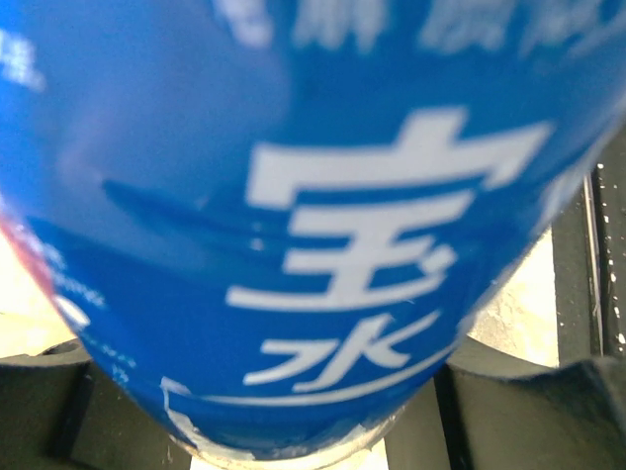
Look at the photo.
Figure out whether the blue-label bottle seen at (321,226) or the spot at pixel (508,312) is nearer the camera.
The blue-label bottle seen at (321,226) is nearer the lens.
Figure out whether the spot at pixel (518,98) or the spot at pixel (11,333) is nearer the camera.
The spot at pixel (518,98) is nearer the lens.
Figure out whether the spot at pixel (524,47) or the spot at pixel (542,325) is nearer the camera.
The spot at pixel (524,47) is nearer the lens.
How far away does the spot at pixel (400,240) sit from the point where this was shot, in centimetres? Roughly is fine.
It's roughly 5 centimeters from the lens.
